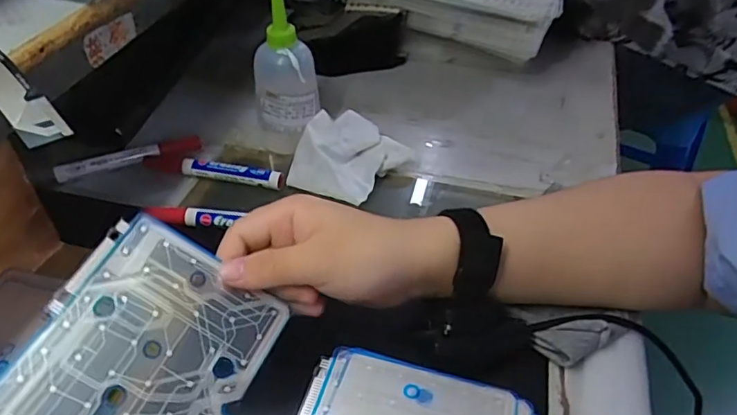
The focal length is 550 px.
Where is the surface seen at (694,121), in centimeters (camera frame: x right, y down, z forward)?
(90.2, -23.7, 158.7)

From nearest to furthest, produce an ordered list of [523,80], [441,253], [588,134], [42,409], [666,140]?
[42,409]
[441,253]
[588,134]
[523,80]
[666,140]

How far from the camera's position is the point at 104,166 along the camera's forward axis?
529 mm

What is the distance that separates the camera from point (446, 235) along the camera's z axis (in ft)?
1.15

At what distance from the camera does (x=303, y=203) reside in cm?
34.1

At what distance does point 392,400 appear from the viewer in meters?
0.31

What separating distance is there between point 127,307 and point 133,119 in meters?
0.41

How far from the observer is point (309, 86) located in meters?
0.53

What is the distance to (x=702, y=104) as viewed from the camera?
1.43 metres

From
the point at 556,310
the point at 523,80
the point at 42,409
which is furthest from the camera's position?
the point at 523,80

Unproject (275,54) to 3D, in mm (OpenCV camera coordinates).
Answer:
(-87, -142, 509)

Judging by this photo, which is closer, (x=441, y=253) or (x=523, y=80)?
(x=441, y=253)

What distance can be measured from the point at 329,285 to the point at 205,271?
74 mm

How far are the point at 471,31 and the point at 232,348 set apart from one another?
0.49m

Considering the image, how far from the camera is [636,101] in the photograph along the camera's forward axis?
4.544 feet

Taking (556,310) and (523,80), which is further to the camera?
(523,80)

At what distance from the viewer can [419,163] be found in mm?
556

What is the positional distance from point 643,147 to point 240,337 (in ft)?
4.99

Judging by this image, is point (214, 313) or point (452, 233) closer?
point (214, 313)

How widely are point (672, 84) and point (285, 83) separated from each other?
1.19 metres

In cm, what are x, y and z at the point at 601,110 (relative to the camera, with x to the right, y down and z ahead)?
(27.0, -11.2, 66.0)

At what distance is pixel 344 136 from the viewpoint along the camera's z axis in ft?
1.82

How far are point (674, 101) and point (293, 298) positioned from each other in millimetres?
1357
